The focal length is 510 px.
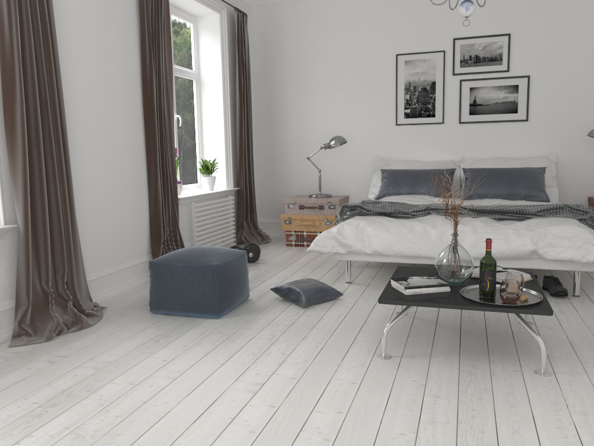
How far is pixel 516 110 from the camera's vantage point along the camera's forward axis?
18.5 feet

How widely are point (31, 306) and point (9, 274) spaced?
0.76ft

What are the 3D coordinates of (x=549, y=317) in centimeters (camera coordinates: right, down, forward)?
(160, 60, 326)

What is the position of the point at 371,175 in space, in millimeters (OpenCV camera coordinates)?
(905, -574, 6245)

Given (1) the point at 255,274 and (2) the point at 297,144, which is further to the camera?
(2) the point at 297,144

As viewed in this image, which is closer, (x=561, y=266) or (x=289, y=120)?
(x=561, y=266)

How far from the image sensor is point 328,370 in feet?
8.31

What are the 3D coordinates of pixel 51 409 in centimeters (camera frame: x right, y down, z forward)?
(-105, 80, 220)

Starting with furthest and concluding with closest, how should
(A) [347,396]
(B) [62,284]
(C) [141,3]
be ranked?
1. (C) [141,3]
2. (B) [62,284]
3. (A) [347,396]

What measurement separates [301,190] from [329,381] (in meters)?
4.29

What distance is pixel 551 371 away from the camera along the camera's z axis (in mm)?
2467

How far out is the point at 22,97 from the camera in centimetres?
297

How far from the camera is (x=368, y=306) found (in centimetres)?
358

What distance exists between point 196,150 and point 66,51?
2.48 meters

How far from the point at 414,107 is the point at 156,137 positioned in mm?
3078

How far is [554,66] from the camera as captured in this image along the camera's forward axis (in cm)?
548

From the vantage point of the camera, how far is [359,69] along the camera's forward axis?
20.1 ft

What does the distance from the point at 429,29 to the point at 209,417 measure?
5.11 m

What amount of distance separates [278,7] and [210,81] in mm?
1375

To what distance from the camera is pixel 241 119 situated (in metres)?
5.97

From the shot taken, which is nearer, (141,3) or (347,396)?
(347,396)

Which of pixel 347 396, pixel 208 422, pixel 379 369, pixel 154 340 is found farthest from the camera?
pixel 154 340

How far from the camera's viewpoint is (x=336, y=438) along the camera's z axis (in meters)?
1.93
